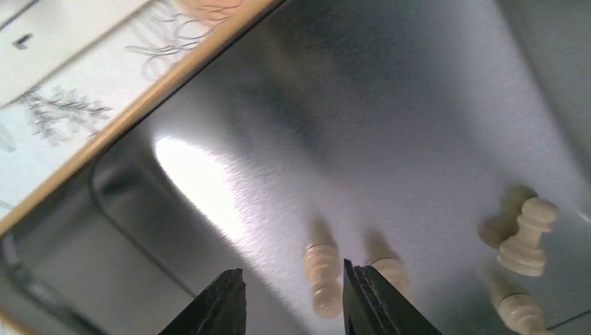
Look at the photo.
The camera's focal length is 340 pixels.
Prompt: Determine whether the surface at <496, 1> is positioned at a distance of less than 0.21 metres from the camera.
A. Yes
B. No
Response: A

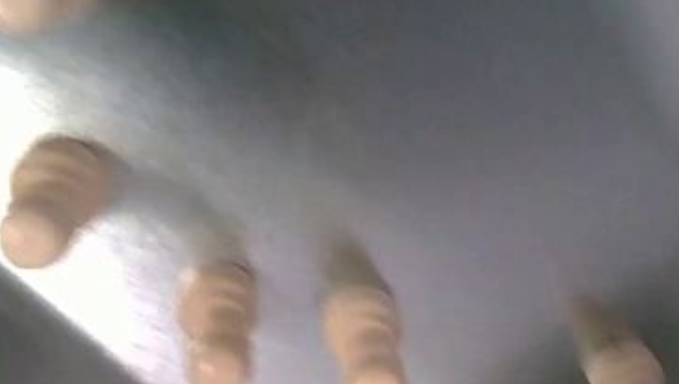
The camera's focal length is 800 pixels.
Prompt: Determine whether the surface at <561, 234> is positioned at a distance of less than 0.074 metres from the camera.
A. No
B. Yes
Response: A

